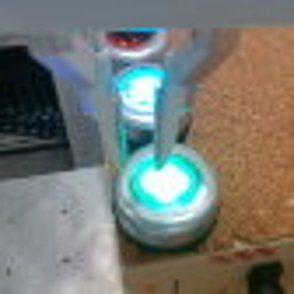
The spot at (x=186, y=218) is 35 millimetres above the table.
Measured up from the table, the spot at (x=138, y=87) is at 44 millimetres.
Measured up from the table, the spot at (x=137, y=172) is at 40 millimetres.
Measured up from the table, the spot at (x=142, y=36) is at 40 millimetres.
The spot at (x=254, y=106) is 0 millimetres above the table.
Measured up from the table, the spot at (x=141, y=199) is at 38 millimetres.
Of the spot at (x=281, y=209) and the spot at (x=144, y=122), the spot at (x=144, y=122) is higher.
